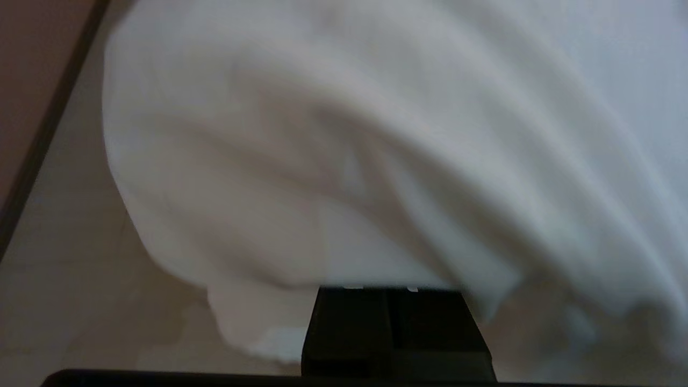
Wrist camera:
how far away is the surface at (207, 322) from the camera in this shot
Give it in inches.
29.0 in
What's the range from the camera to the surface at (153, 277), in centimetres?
78.0 cm
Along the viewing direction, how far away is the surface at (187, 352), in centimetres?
70.8 cm
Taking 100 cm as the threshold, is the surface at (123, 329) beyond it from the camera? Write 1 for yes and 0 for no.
0
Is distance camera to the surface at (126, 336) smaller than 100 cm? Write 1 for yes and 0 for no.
1
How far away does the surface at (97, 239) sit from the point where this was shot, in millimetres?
820 mm
